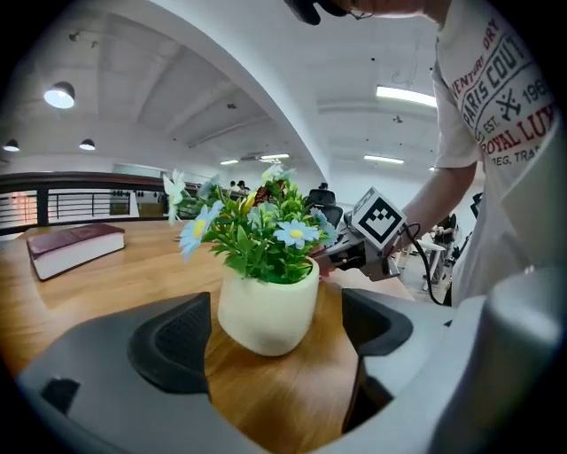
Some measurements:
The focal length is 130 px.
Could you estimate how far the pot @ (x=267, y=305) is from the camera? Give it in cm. 10.0cm
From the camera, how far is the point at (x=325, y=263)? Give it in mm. 240mm
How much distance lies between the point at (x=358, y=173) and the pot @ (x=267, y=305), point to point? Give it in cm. 543.6cm
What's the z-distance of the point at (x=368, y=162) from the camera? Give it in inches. 159.3in
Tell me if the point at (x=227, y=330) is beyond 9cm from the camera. yep
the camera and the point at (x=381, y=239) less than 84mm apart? nope
